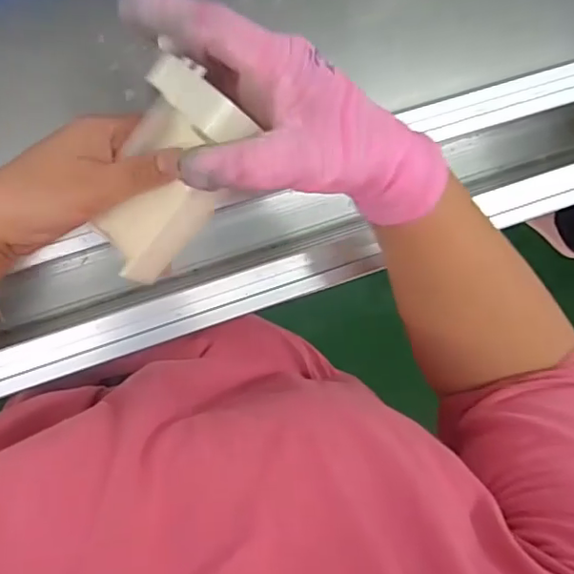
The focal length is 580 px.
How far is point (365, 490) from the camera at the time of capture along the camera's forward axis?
0.25 meters

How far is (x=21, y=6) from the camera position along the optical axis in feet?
1.56

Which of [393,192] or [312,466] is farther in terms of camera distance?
[393,192]

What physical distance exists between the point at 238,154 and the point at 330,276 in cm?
18.6

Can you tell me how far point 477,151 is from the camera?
570mm

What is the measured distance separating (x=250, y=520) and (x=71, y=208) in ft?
0.54

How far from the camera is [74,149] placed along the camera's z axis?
0.27 meters

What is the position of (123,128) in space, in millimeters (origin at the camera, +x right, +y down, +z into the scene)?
(-88, -85, 290)

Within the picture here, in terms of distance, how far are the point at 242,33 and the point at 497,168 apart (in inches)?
15.55

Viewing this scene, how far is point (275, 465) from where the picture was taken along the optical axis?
25.7cm

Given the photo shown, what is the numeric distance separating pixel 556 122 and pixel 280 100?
0.42 m

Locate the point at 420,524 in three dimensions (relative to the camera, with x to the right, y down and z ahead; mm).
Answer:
(47, 87, 235)

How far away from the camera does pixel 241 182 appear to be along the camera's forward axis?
0.845 ft

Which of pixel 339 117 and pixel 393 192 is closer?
pixel 339 117

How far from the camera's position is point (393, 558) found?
22.8 centimetres

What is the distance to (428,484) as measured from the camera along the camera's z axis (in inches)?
9.96

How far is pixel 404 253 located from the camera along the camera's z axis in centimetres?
34.6

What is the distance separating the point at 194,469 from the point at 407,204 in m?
0.16

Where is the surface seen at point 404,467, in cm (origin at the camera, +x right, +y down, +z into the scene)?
(4.6, 7.2, 25.6)

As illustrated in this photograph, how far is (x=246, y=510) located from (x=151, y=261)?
0.400 ft
